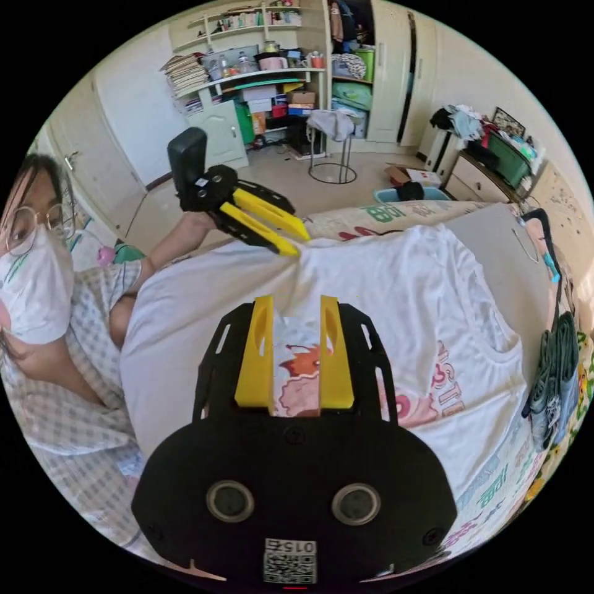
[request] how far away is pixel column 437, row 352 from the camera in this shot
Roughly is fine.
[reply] 0.21 m.
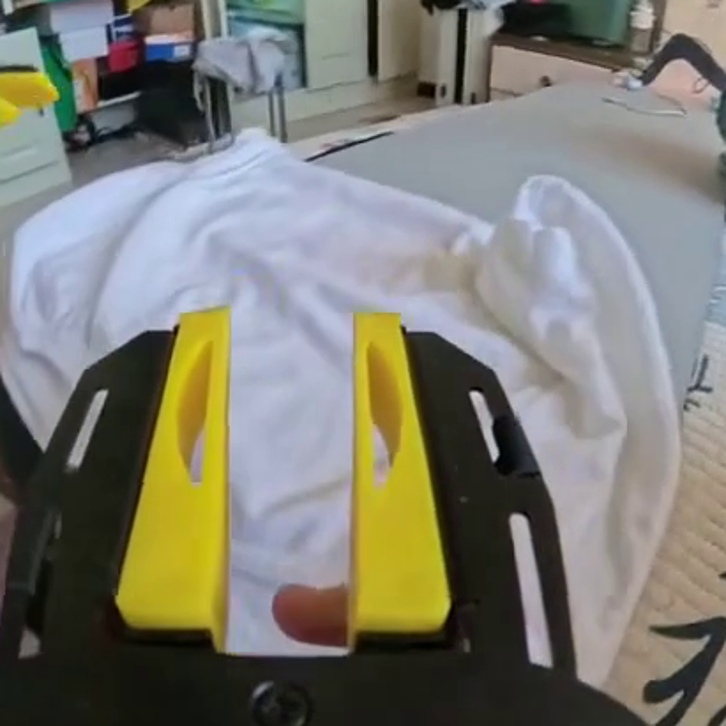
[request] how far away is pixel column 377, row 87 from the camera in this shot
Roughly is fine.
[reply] 2.87 m.
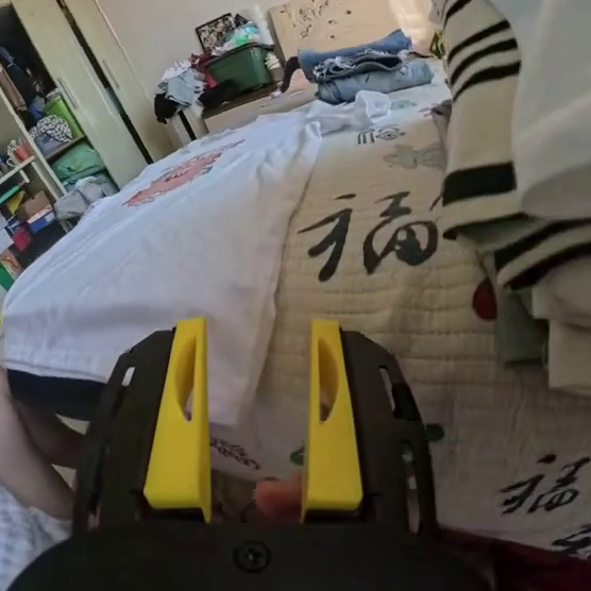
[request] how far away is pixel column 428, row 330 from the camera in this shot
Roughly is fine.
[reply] 0.18 m.
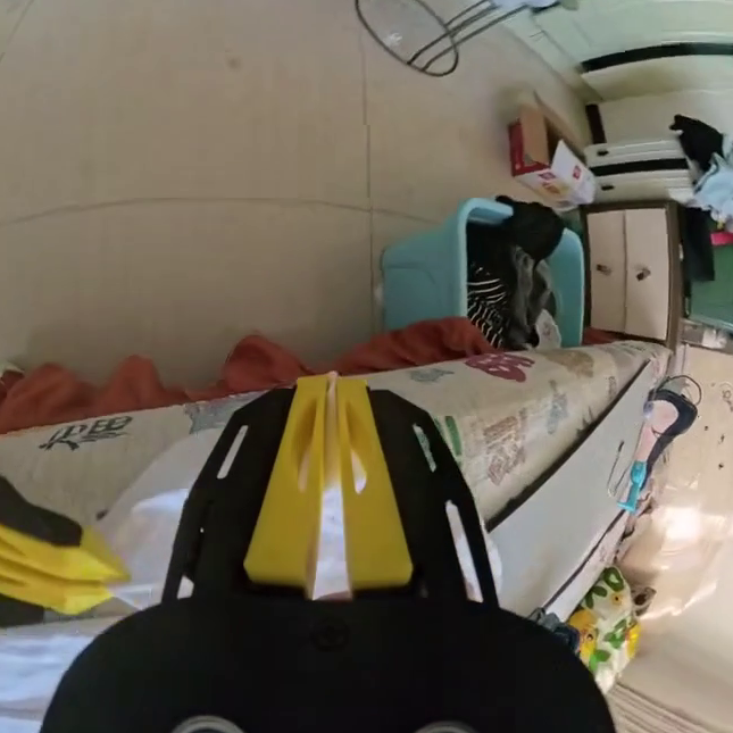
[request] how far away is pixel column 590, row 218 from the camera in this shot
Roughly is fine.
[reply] 1.24 m.
